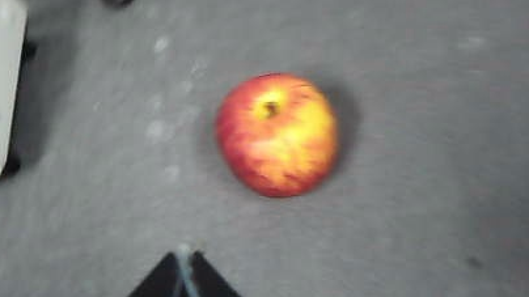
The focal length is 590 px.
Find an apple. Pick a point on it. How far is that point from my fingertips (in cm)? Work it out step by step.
Where the fingertips would meet: at (185, 266), depth ≈ 13.4 cm
Apple: at (276, 132), depth ≈ 35.2 cm
Ahead = object depth - fingertip depth = 35.2 - 13.4 = 21.8 cm
Right of the fingertips ≈ 5.5 cm
Down from the fingertips ≈ -3.8 cm
Straight-line distance = sqrt(ahead^2 + right^2 + down^2) = sqrt(21.8^2 + 5.5^2 + (-3.8)^2) = 22.8 cm
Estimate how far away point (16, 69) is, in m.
0.548
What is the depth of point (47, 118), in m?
0.544
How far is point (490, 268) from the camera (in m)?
0.319
